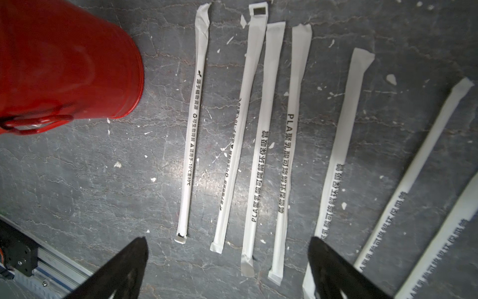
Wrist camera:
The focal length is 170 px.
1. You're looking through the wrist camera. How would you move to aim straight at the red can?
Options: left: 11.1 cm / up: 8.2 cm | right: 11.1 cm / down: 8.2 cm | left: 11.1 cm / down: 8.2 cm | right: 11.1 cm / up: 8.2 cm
left: 11.1 cm / up: 8.2 cm
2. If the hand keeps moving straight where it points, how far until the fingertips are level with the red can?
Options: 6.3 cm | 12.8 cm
6.3 cm
